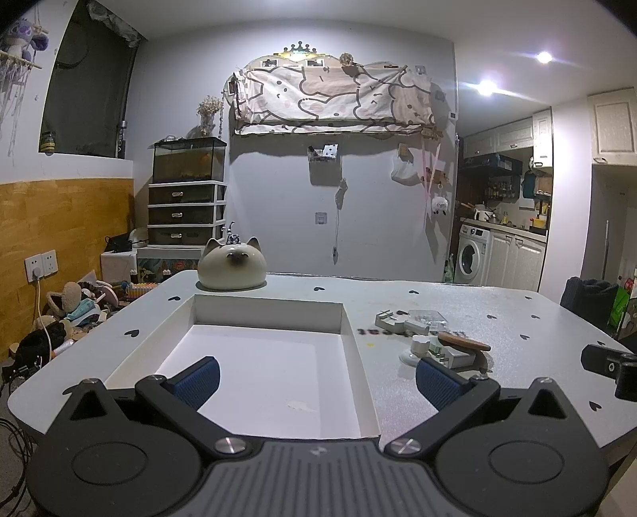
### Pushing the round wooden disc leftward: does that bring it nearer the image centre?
Yes.

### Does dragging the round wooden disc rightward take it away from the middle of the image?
Yes.

